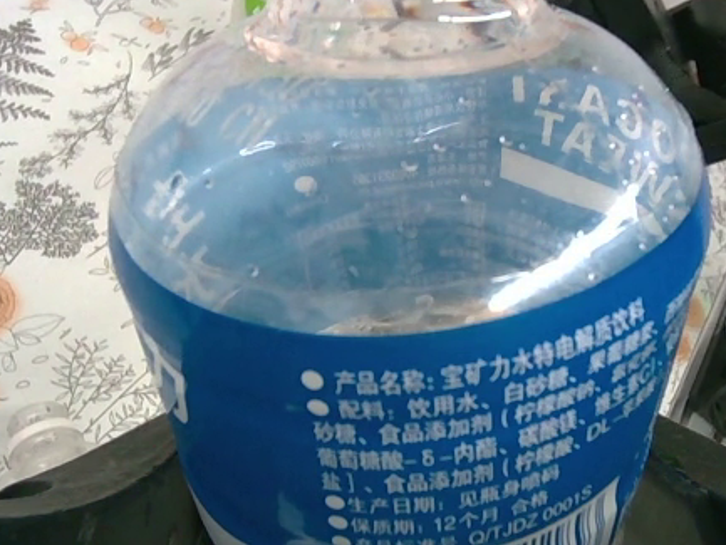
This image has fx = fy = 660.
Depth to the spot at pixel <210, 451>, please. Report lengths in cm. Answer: 6.7 centimetres
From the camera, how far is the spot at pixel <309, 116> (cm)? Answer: 6.5 centimetres
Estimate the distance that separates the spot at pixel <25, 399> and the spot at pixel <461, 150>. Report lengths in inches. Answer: 14.0 inches
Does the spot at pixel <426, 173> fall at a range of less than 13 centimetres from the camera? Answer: yes
